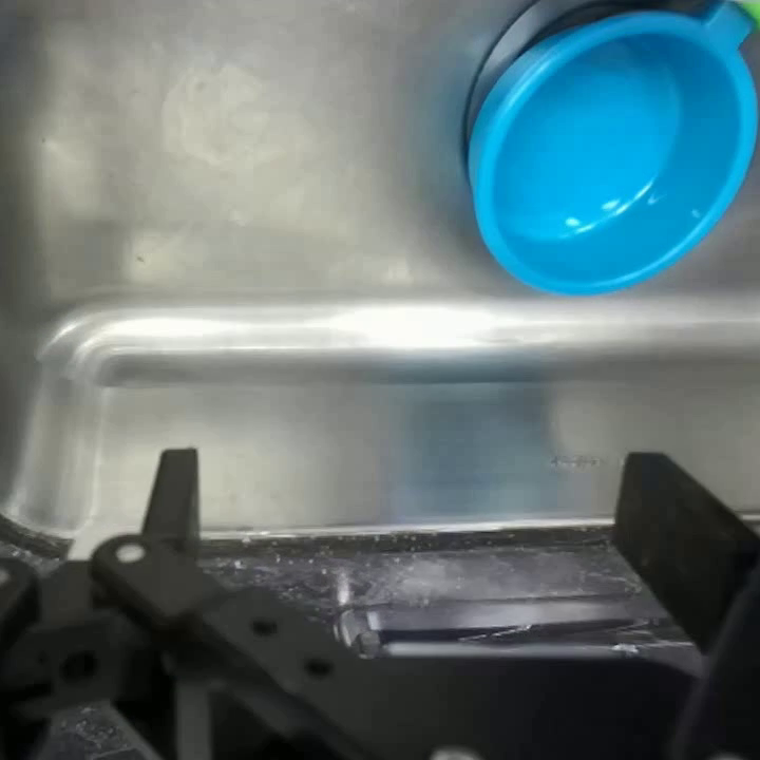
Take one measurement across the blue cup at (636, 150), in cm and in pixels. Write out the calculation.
Real size ≈ 12.2 cm
Edge pixels: (469, 169), (755, 137)
Size in pixels = sqrt((755 - 469)^2 + (169 - 137)^2) = 288 px
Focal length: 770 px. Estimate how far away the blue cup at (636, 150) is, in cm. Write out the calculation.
Distance = focal length * real size / size in pixels = 770 * 12.2 / 288 = 32.6 cm
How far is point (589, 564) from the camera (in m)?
0.336
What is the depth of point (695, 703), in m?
0.077
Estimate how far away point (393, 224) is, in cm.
37.6
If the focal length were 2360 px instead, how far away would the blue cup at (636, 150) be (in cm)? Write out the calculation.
Distance = focal length * real size / size in pixels = 2360 * 12.2 / 288 = 100.0 cm
